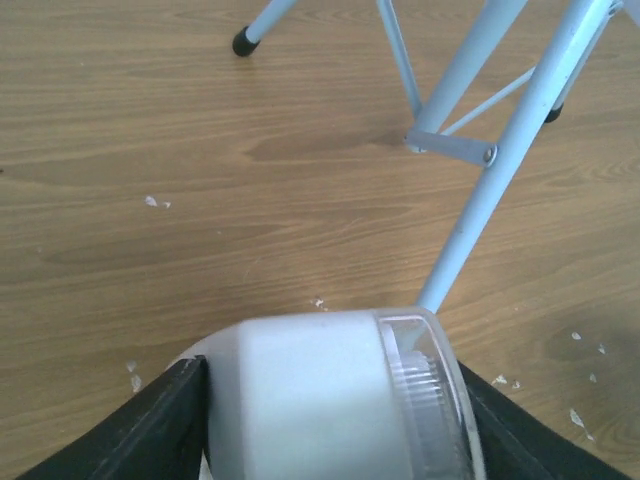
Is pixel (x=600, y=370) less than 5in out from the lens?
no

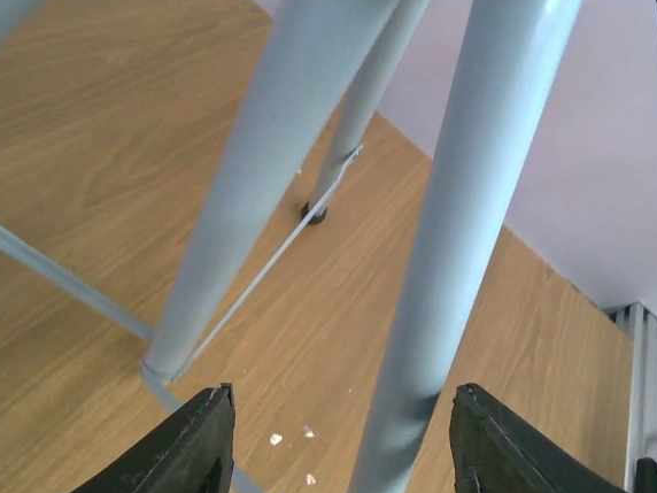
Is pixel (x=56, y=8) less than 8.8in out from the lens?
no

